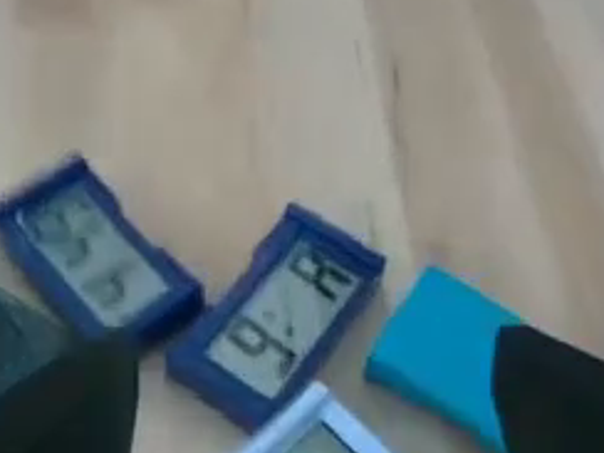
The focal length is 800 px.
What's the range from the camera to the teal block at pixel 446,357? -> about 0.219 metres
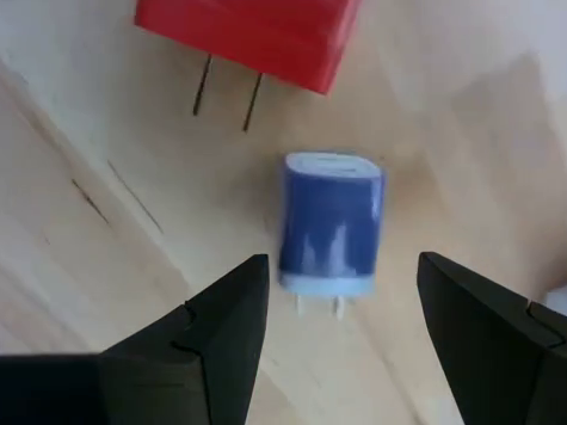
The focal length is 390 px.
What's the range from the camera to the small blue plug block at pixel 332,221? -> about 0.099 metres
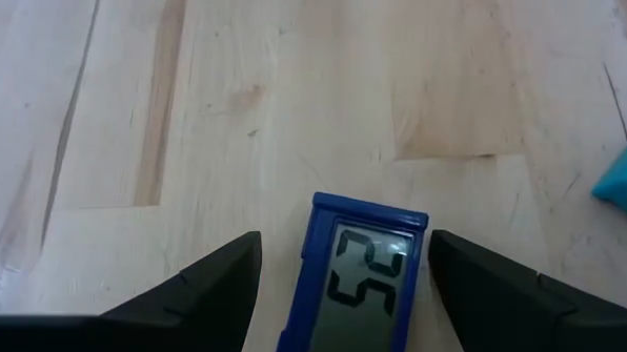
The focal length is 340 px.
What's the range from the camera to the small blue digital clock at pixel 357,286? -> about 0.089 metres
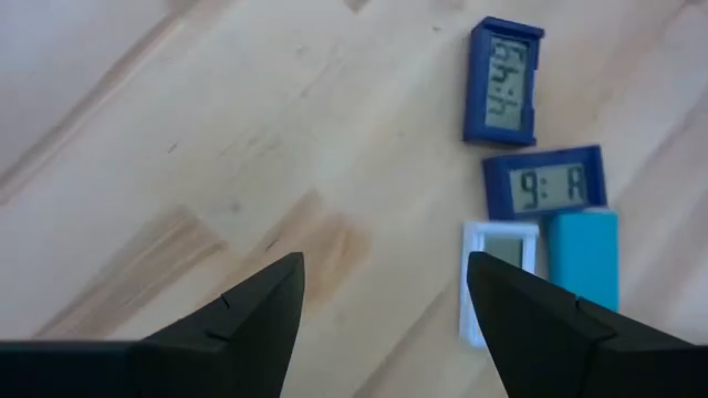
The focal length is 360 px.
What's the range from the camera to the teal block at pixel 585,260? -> about 0.187 metres
